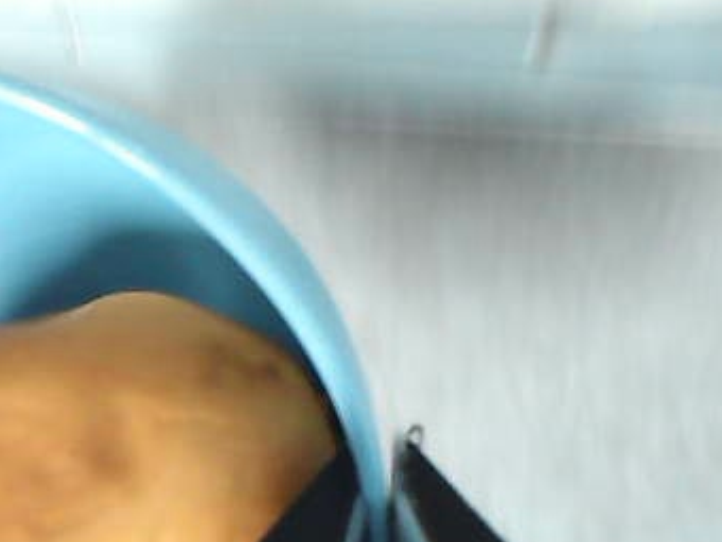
**Question:** Give the depth of the point at column 570, row 319 relative to the camera.
**Answer:** 25.0 cm

**Question:** Along the viewing direction, how far away is the point at column 274, row 417?
**Answer:** 13.2 cm

**Question:** The point at column 387, row 262: more than 60 cm from the lens or not? Write 1 for yes and 0 for no.
**Answer:** 0

